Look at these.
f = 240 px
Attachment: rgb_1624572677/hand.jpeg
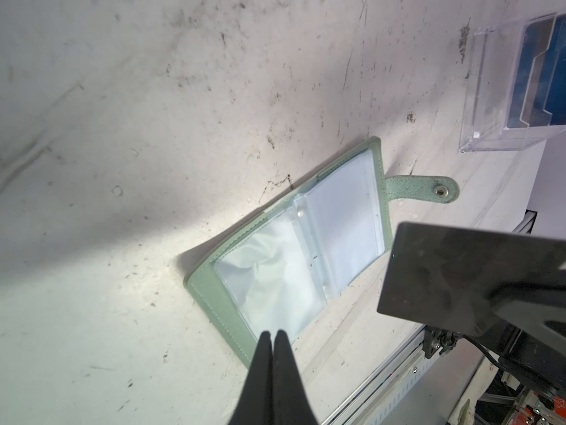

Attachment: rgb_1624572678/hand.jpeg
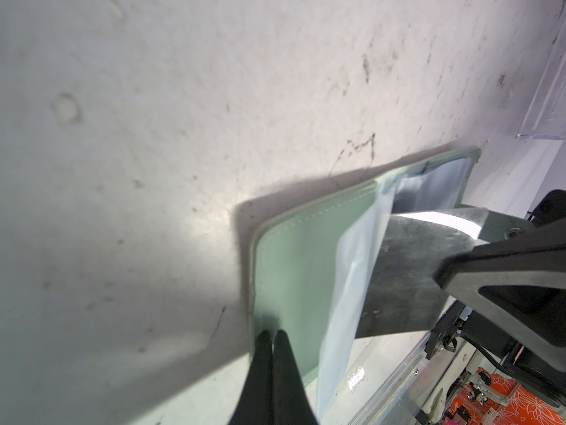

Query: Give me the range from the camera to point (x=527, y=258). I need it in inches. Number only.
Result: 4.5
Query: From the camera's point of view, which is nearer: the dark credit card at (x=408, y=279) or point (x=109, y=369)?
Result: point (x=109, y=369)
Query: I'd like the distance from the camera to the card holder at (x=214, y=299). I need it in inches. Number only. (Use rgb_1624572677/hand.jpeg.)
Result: 5.5
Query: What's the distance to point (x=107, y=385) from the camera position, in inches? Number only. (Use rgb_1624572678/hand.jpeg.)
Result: 2.4
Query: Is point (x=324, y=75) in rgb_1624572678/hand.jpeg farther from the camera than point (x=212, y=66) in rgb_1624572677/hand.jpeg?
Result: No
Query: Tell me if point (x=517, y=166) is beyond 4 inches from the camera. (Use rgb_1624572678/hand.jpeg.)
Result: Yes
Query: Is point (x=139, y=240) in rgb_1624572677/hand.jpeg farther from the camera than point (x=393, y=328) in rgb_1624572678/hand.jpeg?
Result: No
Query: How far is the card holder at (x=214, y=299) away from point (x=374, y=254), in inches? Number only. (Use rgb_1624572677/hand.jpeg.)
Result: 5.7
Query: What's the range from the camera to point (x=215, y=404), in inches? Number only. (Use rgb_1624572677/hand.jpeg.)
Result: 6.5
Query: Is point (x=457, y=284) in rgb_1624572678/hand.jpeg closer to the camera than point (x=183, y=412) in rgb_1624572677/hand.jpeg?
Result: Yes
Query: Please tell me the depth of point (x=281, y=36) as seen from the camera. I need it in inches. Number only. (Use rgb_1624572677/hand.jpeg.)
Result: 4.6
